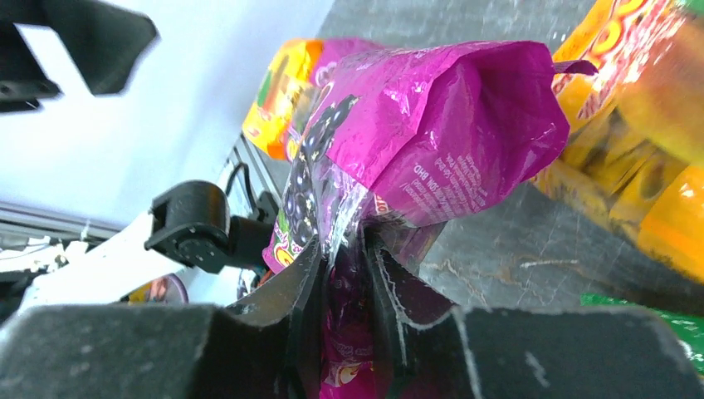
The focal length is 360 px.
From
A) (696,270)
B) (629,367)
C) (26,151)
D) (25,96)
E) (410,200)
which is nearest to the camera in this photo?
(629,367)

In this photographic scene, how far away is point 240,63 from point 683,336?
2.114 ft

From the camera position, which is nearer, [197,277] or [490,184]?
[490,184]

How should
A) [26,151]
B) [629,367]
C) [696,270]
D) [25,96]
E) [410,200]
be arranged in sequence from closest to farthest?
[629,367], [410,200], [696,270], [25,96], [26,151]

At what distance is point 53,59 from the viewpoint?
0.507 metres

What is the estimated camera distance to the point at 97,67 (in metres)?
0.227

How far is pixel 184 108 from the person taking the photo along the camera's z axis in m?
0.622

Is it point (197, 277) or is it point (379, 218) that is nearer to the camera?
point (379, 218)

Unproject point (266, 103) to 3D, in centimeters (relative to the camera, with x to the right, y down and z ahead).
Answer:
(-10.8, -12.6, 46.6)

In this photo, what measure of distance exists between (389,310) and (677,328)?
0.165 metres

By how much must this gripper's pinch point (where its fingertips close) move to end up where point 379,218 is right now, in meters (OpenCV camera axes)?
(0.011, -0.011, -0.039)

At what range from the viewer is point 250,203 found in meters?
0.541

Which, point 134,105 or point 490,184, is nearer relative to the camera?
point 490,184

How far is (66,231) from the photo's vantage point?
0.635 m

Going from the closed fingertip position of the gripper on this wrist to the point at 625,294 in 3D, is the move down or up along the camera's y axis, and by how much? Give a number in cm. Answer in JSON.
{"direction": "down", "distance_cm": 3.3}

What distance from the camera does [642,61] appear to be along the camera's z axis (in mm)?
158

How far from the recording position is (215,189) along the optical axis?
0.407m

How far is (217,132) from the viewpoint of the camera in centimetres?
66.9

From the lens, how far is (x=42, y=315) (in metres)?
0.033

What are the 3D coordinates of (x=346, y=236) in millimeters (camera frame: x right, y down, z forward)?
(-1, 11, 108)

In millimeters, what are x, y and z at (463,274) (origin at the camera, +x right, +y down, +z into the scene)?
(83, 54, 263)

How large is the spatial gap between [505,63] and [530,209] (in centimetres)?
15.8

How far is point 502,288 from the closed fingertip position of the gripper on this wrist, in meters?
0.143

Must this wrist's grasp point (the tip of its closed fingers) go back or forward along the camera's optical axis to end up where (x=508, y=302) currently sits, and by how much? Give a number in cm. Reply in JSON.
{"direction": "forward", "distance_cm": 8.4}

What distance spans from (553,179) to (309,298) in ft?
0.524

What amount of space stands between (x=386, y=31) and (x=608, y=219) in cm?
34.1

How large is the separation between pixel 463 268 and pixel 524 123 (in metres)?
0.170
